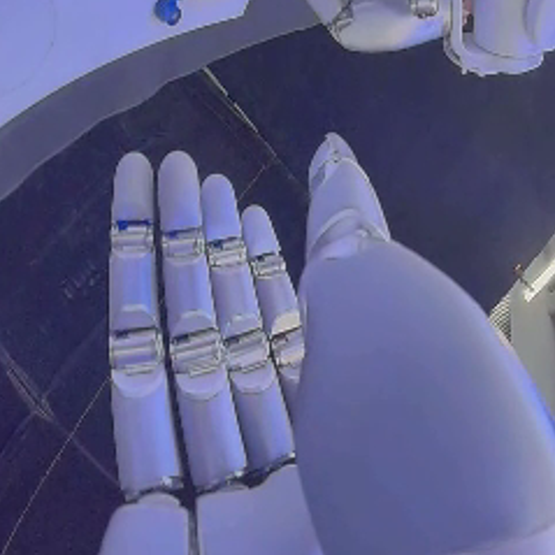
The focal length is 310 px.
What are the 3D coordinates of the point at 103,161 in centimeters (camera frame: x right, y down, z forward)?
(-45.2, -22.6, 73.6)

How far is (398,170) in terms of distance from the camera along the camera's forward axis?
97.7 centimetres

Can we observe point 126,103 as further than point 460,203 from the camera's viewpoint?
No

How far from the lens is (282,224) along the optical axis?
0.992m

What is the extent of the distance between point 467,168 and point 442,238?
0.223 metres

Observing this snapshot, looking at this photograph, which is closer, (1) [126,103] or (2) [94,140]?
(1) [126,103]

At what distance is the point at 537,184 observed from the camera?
2.790 ft

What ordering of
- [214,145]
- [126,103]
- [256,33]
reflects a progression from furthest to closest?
[214,145] → [256,33] → [126,103]

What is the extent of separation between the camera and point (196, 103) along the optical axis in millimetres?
932

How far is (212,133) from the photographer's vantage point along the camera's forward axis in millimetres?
942

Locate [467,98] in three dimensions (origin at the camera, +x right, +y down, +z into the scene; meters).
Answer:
(0.607, -0.485, 0.840)

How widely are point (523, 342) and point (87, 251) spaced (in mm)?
2800

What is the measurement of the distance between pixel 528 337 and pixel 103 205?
2926mm

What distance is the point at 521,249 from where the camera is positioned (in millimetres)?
937

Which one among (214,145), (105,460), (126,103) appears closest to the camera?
(126,103)

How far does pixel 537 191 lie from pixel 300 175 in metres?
0.874

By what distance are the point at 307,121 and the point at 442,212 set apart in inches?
20.96

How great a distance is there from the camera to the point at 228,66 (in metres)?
0.983

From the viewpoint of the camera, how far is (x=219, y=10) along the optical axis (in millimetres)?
329

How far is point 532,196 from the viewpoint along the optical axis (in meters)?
0.868

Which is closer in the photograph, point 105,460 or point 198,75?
point 105,460

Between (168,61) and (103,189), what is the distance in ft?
1.647

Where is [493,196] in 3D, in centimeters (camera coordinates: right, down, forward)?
(75.2, -23.5, 91.4)
